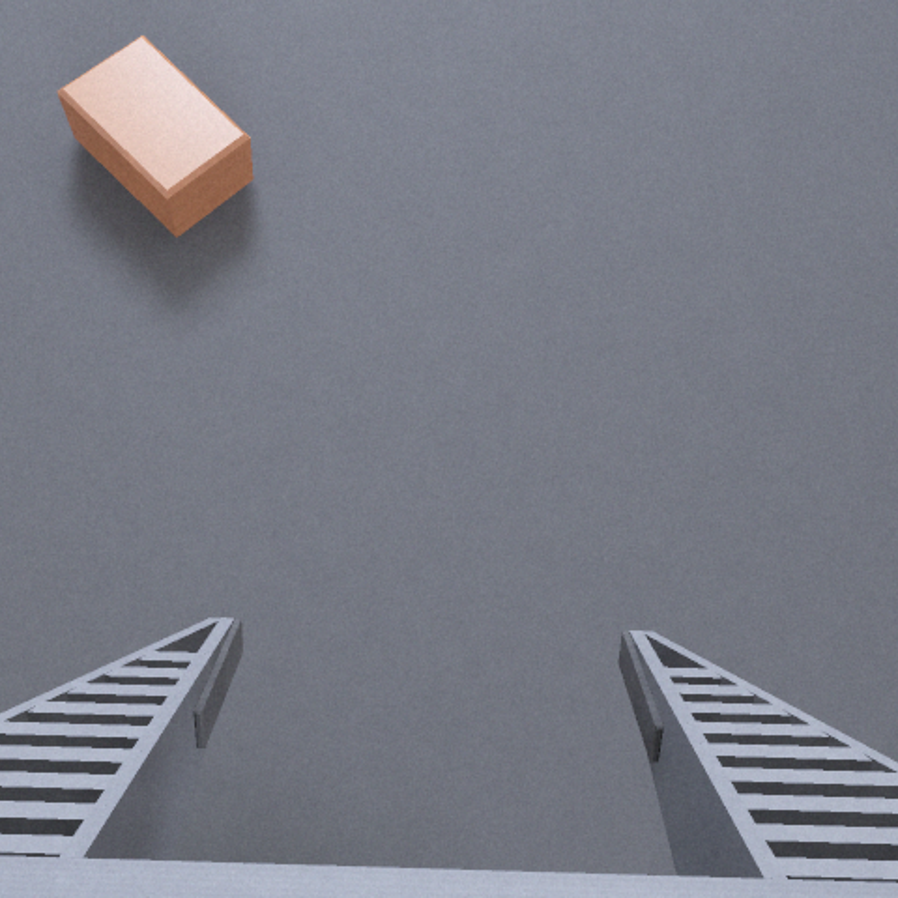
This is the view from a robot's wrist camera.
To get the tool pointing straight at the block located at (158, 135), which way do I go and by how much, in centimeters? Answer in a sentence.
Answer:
In the wrist camera view, aligning the jaws with the block located at (158, 135) takes a move of 8.4 centimeters left and 6.4 centimeters up.
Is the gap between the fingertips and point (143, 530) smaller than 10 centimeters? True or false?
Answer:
false
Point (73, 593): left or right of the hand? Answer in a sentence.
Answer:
Relative to the end effector, point (73, 593) falls on the left.
